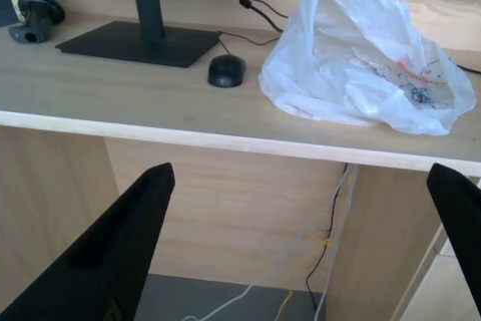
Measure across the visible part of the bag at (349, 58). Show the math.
True span ≈ 28.4 cm
Opposite edges: (274, 48), (466, 76)
Apparent span = √((466 − 274)² + (76 − 48)²) = 194 px
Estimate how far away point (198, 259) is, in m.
1.167
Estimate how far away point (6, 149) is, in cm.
62.4
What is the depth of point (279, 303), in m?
1.152
